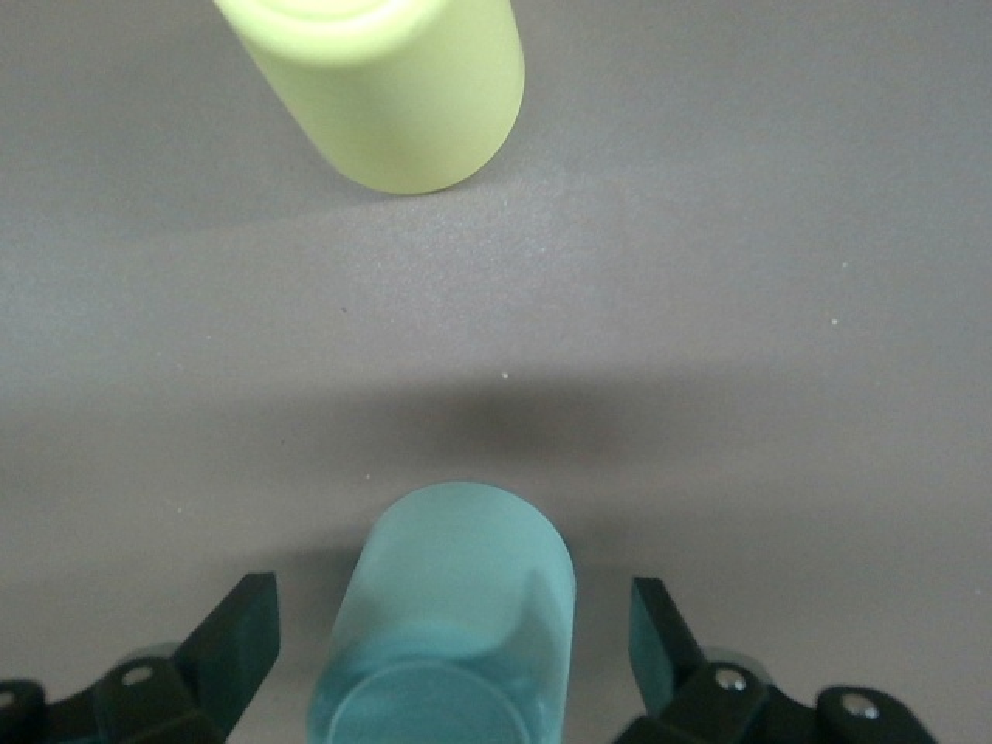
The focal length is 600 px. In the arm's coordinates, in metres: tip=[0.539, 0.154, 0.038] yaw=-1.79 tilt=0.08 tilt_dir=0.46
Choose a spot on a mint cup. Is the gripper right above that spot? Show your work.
Mint cup: pixel (453, 626)
Where the gripper would land: (460, 592)
Gap right in the image: about 0.003 m
Gap up in the image: about 0.007 m (as if seen from straight overhead; perspective puts the point's pixel below the landing spot)
Image right, in the arm's axes = (cos(yaw), sin(yaw)) = (cos(-1.79), sin(-1.79)) = (-0.217, -0.976)
Image up, in the arm's axes = (-sin(yaw), cos(yaw)) = (0.976, -0.217)
Move = gap right * image right + gap up * image up = 0.003 * (-0.217, -0.976) + 0.007 * (0.976, -0.217) = (0.006, -0.004) m
Goal = tip + move = (0.539, 0.154) + (0.006, -0.004) = (0.545, 0.150) m
Distance to move = sqrt(0.006^2 + (-0.004)^2) = 0.007 m
Lined up (within 0.02 m)? 0.007 < 0.02, so yes
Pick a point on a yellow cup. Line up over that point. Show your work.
Yellow cup: pixel (405, 89)
Where the gripper would land: (460, 592)
Gap right in the image: about -0.006 m
Gap up in the image: about 0.125 m
Image right, in the arm's axes = (cos(yaw), sin(yaw)) = (cos(-1.79), sin(-1.79)) = (-0.217, -0.976)
Image up, in the arm's axes = (-sin(yaw), cos(yaw)) = (0.976, -0.217)
Move = gap right * image right + gap up * image up = -0.006 * (-0.217, -0.976) + 0.125 * (0.976, -0.217) = (0.123, -0.021) m
Goal = tip + move = (0.539, 0.154) + (0.123, -0.021) = (0.662, 0.133) m
Distance to move = sqrt(0.123^2 + (-0.021)^2) = 0.125 m
Lined up before moving (within 0.02 m)? 0.125 >= 0.02, so no
